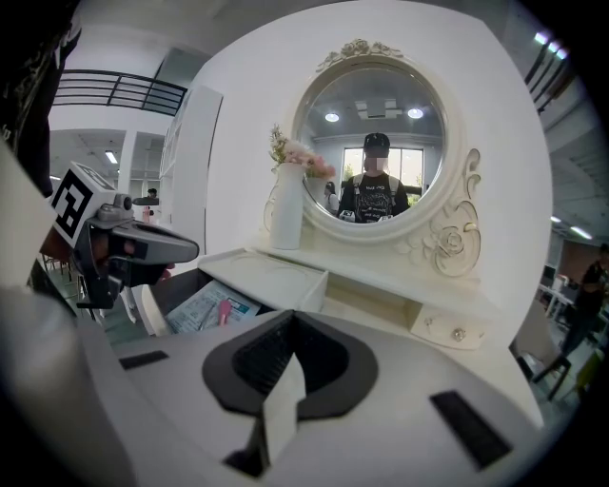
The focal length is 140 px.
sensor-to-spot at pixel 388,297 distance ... 32 cm
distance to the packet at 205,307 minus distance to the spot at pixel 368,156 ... -16 cm
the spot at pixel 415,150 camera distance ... 28 cm
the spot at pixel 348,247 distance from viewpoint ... 38 cm
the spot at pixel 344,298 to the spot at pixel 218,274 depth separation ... 10 cm
